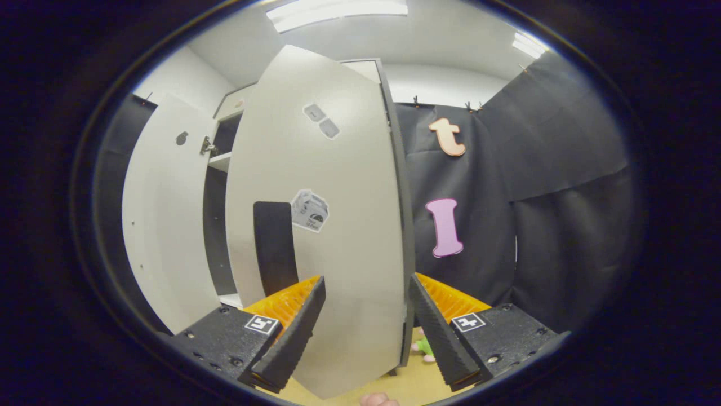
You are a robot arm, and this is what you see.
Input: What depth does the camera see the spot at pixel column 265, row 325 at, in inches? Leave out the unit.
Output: 2.5
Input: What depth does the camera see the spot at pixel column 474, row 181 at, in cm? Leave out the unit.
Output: 81.0
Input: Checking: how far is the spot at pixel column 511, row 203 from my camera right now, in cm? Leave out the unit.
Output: 73.8
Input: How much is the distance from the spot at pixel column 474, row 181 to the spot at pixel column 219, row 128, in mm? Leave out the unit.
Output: 1128
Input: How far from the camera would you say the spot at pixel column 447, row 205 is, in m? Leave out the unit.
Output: 0.797
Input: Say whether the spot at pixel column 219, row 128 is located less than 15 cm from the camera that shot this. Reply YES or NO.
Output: NO
